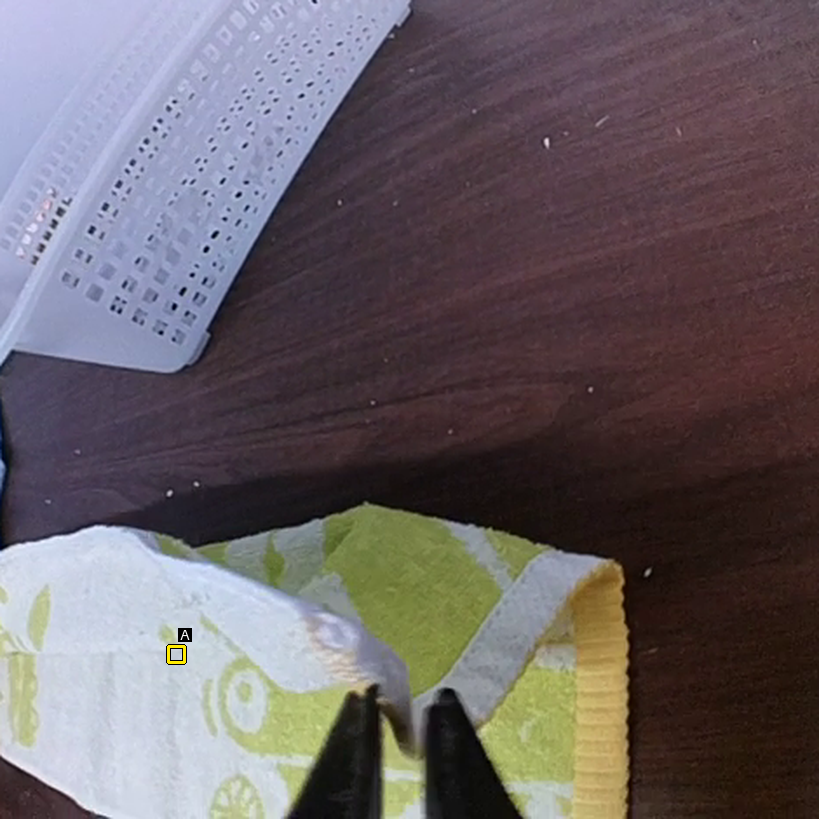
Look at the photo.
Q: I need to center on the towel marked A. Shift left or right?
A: Left
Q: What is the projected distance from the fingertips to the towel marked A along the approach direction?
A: 9.7 centimeters
